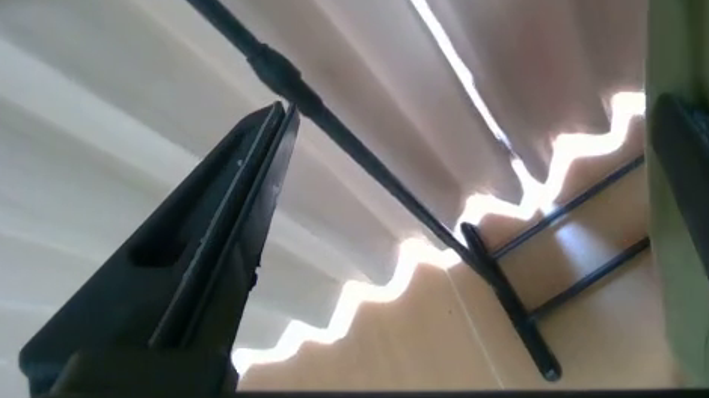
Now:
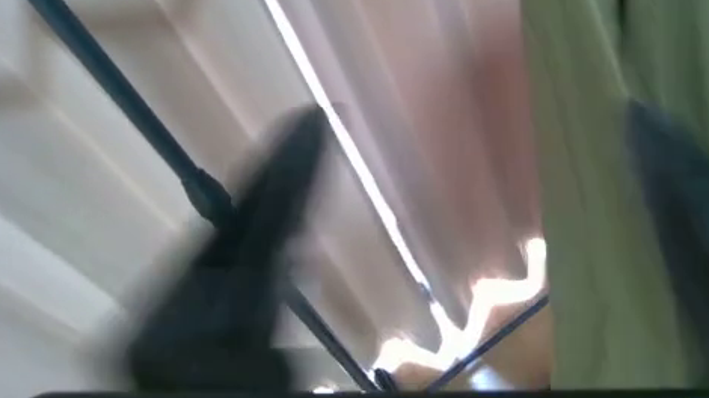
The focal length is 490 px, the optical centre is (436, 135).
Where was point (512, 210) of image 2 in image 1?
[599, 65]
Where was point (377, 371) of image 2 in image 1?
[463, 225]
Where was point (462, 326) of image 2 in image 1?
[543, 179]
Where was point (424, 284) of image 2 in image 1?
[504, 141]
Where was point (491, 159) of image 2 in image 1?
[576, 9]
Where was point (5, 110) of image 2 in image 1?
out of view
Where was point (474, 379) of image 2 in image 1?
[560, 233]
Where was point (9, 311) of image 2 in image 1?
[130, 174]
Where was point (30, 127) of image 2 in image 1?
[99, 5]
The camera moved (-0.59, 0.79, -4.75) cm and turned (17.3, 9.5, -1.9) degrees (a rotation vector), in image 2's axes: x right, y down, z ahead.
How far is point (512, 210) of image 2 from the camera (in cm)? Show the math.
Match in image 1: (599, 65)
Lens distortion: small
Without the rotation = (599, 65) rotated by (-17.3, -9.5, 1.9) degrees = (512, 218)
Parallax in y = 218 - 210 = 8 px, too small to triangulate
Estimated depth ~ 103.8 cm
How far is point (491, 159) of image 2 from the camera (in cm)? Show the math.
Match in image 1: (576, 9)
Lens distortion: small
Without the rotation = (576, 9) rotated by (-17.3, -9.5, 1.9) degrees = (490, 165)
Parallax in y = 165 - 159 = 6 px, too small to triangulate
Estimated depth ~ 92.8 cm
